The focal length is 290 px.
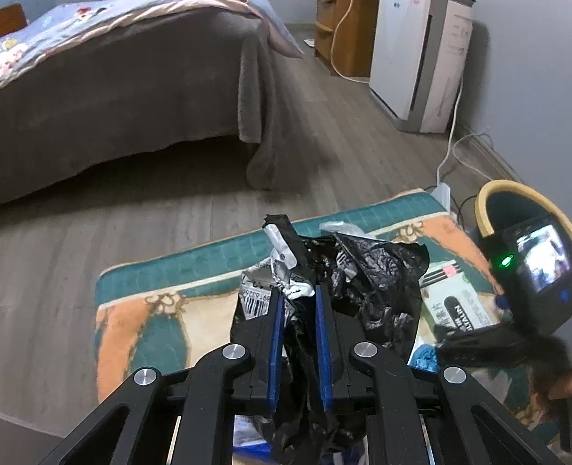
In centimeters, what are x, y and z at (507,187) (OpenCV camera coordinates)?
(40.1, -8.0, 41.2)

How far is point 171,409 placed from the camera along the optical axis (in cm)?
6.5

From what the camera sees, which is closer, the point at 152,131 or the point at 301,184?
the point at 152,131

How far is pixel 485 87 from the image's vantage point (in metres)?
0.79

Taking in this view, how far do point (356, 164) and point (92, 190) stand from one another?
877mm

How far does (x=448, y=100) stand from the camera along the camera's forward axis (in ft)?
3.02

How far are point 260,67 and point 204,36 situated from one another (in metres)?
0.15

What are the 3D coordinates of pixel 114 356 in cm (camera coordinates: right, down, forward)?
(-19.3, 14.0, 26.4)

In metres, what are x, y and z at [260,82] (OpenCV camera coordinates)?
(-0.063, -0.351, 0.619)

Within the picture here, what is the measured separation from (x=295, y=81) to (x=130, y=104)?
3.270 feet

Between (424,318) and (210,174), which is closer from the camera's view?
(424,318)

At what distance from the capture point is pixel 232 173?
84.7 cm

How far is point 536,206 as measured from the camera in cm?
40.2

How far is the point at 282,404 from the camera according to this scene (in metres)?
0.10

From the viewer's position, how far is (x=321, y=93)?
1265mm

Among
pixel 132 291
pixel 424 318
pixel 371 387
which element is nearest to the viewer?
pixel 371 387

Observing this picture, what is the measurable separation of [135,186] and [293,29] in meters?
2.51

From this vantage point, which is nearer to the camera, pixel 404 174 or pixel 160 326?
pixel 160 326

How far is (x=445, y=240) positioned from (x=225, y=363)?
0.38 metres

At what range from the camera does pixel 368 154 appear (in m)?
0.92

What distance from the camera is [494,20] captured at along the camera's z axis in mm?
615

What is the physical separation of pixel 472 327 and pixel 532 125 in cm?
81.3

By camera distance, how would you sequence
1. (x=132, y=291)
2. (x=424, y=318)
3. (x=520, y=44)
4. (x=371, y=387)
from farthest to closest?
(x=520, y=44) → (x=132, y=291) → (x=424, y=318) → (x=371, y=387)
